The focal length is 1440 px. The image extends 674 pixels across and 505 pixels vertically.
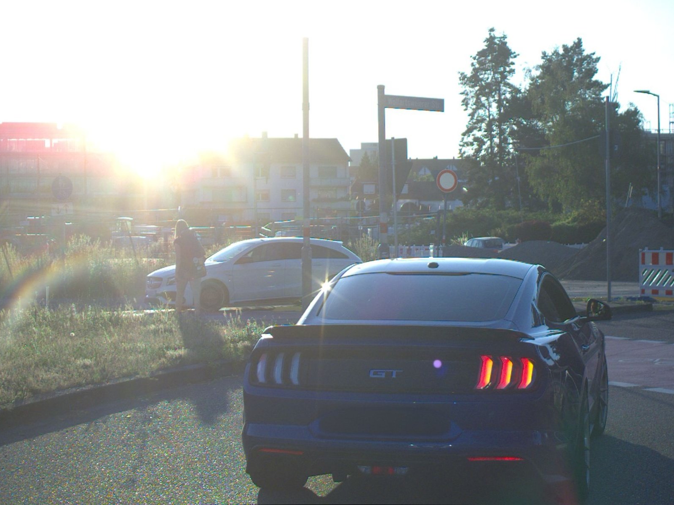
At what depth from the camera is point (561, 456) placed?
7.31 metres

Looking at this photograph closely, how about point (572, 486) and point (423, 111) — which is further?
point (423, 111)

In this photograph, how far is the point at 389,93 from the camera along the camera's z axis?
2101 cm

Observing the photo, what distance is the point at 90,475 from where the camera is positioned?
31.5 feet

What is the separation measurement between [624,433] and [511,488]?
4.84 meters

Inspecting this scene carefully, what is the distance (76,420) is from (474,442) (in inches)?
229

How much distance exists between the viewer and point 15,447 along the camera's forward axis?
1084 centimetres

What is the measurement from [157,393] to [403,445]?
21.7 ft

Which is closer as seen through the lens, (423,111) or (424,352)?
(424,352)

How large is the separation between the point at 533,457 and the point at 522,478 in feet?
0.37

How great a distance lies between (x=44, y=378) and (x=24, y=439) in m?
2.67

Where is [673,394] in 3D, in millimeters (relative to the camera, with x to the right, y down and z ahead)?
(3376, 1414, 14478)

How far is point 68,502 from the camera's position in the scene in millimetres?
8599

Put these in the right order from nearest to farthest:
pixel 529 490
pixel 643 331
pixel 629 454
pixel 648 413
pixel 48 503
1. pixel 529 490
2. pixel 48 503
3. pixel 629 454
4. pixel 648 413
5. pixel 643 331

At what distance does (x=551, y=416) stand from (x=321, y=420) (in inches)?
44.2

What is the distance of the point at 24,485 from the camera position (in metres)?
9.25

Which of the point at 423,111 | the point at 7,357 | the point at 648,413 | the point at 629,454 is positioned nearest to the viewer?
the point at 629,454

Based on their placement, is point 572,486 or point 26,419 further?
point 26,419

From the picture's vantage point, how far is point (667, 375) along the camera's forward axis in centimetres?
1629

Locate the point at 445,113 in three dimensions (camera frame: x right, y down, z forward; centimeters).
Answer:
(163, -206, 2154)

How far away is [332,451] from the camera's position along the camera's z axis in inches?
281

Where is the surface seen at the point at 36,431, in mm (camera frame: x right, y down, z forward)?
(-2350, 1394, 11295)

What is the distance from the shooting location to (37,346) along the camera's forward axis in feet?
57.8
